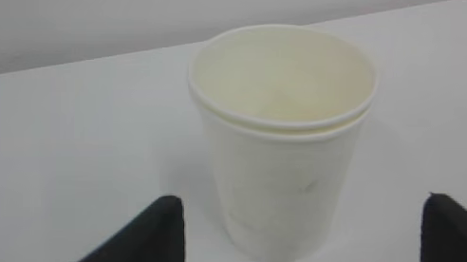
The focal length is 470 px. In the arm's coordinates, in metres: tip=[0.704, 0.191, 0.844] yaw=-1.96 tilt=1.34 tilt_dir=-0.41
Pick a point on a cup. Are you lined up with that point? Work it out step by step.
Cup: pixel (281, 93)
Where the gripper would land if lowered vertically: below the picture
Offset right in the picture ≈ -0.008 m
Offset up in the picture ≈ 0.102 m
Picture right, in the arm's axes = (cos(yaw), sin(yaw)) = (cos(-1.96), sin(-1.96)) = (-0.379, -0.925)
Picture up, in the arm's axes = (-sin(yaw), cos(yaw)) = (0.925, -0.379)
Move = offset right * picture right + offset up * picture up = -0.008 * (-0.379, -0.925) + 0.102 * (0.925, -0.379) = (0.097, -0.031) m
Target = tip + move = (0.704, 0.191) + (0.097, -0.031) = (0.801, 0.160) m
Length of the move = sqrt(0.097^2 + (-0.031)^2) = 0.102 m
Lined up (within 0.02 m)? 0.102 >= 0.02, so no
